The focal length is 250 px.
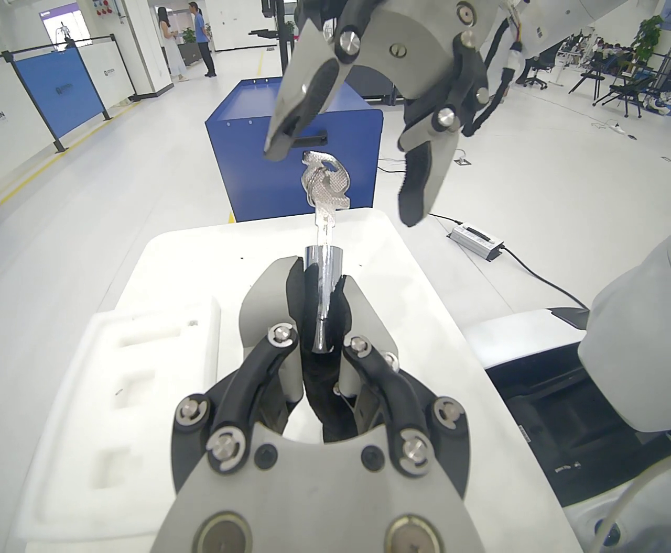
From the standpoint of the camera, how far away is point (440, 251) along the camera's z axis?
1445 mm

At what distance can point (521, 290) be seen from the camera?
48.38 inches

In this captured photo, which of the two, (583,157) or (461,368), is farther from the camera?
(583,157)

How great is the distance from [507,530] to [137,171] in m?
3.21

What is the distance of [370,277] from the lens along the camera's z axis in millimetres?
492

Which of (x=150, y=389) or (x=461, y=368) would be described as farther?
(x=461, y=368)

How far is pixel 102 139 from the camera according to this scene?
3192mm

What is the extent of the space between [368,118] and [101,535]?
0.79m

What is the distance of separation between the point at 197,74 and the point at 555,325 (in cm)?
808.8

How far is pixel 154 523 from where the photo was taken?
0.716 feet

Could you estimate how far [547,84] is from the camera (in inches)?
165.21

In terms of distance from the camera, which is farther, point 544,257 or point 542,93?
point 542,93

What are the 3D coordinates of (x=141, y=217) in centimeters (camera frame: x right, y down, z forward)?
(-132.9, -47.4, 180.1)

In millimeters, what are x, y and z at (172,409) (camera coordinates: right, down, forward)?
(-184, 158, 301)

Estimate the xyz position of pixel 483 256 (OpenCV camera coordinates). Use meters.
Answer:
(0.918, -0.141, 1.393)

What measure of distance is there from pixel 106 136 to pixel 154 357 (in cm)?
449.7

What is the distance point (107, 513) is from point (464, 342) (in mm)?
491

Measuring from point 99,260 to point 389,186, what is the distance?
81.96 inches

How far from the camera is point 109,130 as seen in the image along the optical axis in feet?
11.37

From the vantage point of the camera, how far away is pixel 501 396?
25.82 inches

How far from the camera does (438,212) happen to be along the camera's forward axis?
173.5 centimetres

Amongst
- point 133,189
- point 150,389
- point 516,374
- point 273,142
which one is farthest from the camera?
point 133,189

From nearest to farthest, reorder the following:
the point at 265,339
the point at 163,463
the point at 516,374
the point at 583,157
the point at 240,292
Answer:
the point at 265,339 → the point at 163,463 → the point at 240,292 → the point at 516,374 → the point at 583,157
